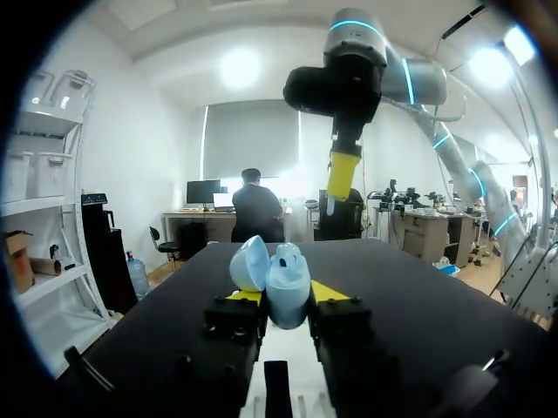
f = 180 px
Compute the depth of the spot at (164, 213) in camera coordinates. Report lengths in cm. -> approx. 198.0 cm
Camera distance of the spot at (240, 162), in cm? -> approx. 263.0 cm
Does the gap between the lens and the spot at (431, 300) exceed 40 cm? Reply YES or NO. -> NO
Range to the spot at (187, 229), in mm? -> approx. 2366 mm
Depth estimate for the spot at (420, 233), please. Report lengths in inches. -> approx. 57.3 in
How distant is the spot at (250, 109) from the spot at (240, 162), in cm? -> approx. 91.0 cm
